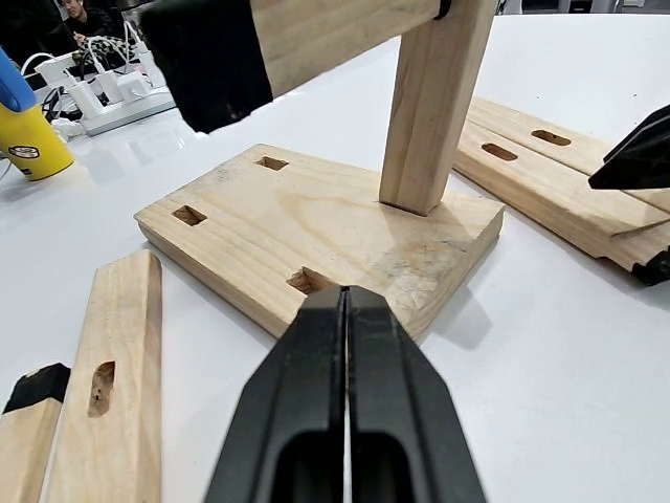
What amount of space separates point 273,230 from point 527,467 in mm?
171

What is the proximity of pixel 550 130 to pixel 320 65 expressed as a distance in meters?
0.22

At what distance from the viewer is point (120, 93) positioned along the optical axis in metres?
0.57

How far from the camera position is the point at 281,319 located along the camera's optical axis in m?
0.15

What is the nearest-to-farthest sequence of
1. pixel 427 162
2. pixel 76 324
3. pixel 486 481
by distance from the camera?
pixel 486 481
pixel 427 162
pixel 76 324

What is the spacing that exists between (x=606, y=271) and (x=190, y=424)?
8.60 inches

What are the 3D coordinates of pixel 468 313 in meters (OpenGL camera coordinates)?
(0.065, -0.021, -0.162)

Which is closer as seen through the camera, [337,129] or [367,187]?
[367,187]

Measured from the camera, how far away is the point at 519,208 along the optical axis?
207mm

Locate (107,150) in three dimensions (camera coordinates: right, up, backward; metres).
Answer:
(-0.363, 0.191, -0.491)

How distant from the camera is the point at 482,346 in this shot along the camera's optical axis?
14.8 centimetres

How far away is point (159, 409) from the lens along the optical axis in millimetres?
152

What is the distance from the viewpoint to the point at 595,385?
0.417 ft

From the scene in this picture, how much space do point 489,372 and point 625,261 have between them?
90 mm

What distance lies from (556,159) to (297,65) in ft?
0.66

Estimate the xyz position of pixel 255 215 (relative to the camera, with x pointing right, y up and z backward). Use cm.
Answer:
(-5.9, 4.0, -21.7)

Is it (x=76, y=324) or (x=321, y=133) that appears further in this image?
(x=321, y=133)

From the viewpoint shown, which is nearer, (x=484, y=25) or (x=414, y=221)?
(x=484, y=25)

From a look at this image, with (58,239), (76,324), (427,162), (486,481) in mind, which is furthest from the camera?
(58,239)

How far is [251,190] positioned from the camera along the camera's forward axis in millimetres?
242

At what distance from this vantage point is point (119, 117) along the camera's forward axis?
577 millimetres

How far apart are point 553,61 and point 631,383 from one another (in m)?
0.43

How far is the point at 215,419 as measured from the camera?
0.15 metres
